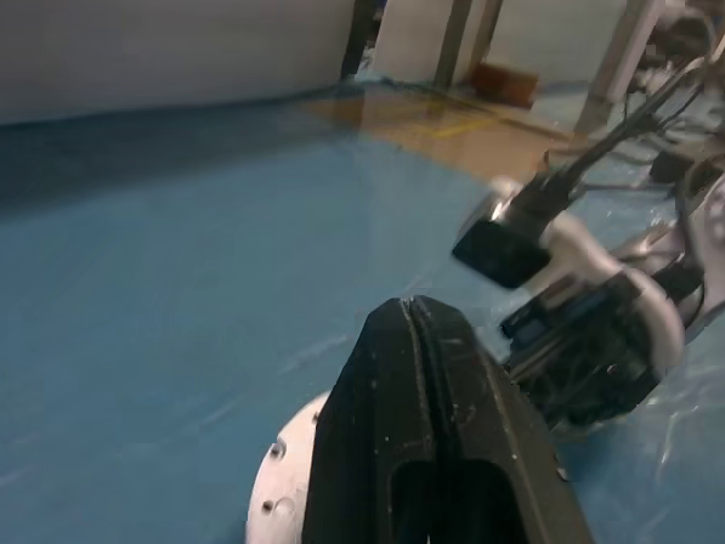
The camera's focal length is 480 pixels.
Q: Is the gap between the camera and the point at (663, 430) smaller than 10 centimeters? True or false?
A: false
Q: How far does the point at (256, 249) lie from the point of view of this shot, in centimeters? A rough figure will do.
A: About 35 centimeters from the camera.
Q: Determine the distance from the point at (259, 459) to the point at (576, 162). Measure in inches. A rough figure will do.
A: I get 8 inches.
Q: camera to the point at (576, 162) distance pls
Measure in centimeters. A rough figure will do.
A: The depth is 22 centimeters.
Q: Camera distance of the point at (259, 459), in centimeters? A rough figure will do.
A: I'd estimate 20 centimeters.
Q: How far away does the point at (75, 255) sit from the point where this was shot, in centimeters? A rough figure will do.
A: I'd estimate 31 centimeters.
